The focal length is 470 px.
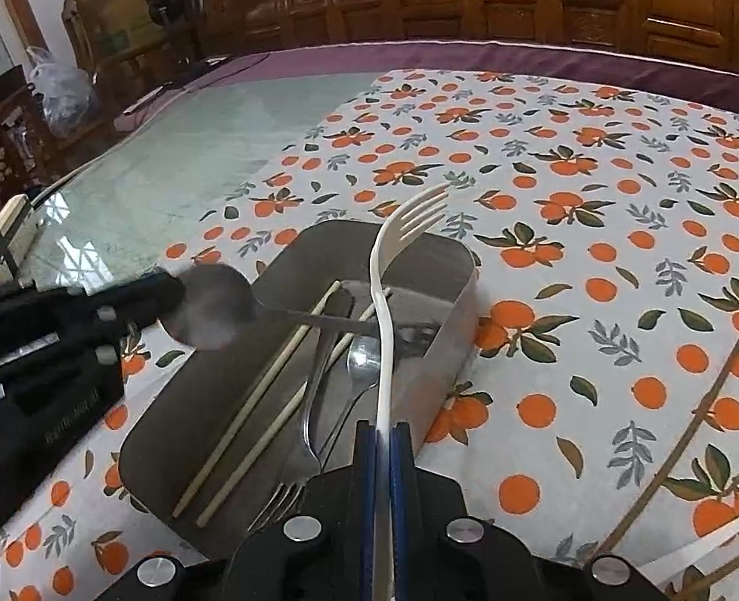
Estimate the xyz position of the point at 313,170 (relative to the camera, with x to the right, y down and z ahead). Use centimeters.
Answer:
(-6.0, -13.8, 48.1)

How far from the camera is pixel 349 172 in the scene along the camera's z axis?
459mm

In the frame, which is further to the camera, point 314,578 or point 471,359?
point 471,359

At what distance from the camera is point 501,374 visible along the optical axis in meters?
0.26

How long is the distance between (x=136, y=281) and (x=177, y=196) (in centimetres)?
40.4

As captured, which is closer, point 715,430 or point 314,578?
point 314,578

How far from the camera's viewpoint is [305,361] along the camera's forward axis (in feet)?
0.96

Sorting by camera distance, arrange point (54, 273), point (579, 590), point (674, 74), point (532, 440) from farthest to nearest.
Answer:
point (674, 74) → point (54, 273) → point (532, 440) → point (579, 590)

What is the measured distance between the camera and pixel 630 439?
0.21 meters

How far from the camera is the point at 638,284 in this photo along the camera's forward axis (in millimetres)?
276

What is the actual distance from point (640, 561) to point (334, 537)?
0.17m

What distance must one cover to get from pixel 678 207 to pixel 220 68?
5.489 ft

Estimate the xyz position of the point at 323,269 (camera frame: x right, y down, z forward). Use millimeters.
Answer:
(-32, -21, 323)

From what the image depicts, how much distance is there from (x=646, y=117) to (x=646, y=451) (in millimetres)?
414

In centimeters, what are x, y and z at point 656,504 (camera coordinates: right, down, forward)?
(13.9, 9.7, 17.8)

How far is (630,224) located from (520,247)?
9.6 centimetres

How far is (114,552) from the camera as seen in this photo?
22.0 cm

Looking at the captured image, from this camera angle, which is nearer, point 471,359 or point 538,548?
point 538,548

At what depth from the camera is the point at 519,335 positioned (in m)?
0.27

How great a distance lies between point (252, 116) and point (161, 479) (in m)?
0.60

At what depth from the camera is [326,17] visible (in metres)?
1.37

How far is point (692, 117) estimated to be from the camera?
0.43 metres

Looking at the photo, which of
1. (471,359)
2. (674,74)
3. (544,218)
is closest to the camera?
(471,359)
